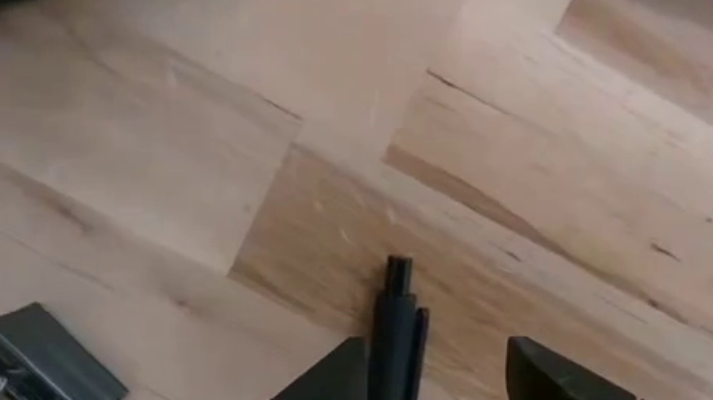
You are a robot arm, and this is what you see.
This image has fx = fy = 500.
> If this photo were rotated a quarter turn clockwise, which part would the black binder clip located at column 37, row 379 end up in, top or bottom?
Top
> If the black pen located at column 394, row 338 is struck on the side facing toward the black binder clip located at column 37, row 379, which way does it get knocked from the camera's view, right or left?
Right
